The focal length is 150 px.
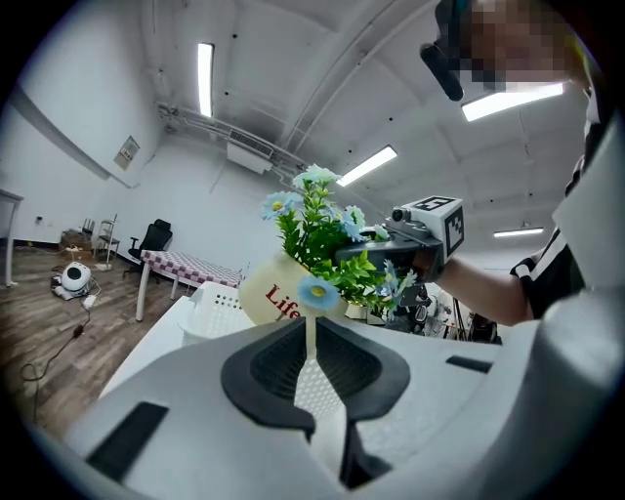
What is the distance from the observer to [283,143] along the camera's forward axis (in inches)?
107.87

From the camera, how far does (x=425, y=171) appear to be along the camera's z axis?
254.8 centimetres

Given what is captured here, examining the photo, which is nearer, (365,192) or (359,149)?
(359,149)

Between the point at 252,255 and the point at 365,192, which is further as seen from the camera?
the point at 365,192

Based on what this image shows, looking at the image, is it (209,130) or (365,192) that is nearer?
(209,130)

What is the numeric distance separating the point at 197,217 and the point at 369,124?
378.4cm

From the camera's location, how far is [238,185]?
9.945 ft

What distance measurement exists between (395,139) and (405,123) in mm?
371

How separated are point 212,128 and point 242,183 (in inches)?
53.52

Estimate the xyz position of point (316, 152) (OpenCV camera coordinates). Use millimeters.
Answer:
(115, -2148, 2999)

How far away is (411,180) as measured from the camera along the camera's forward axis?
2.952 meters

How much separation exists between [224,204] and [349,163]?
116.97 inches

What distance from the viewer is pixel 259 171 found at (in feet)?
9.817

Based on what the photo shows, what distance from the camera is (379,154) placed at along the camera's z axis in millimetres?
1723

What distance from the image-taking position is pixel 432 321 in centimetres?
296.0

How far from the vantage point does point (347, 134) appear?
7.743ft

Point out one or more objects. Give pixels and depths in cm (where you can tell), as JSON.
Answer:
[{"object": "checked cloth", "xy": [186, 267], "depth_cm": 115.9}, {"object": "basket", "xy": [210, 307]}]

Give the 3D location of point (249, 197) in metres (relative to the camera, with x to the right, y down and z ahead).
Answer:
(-1.430, -1.149, 3.148)
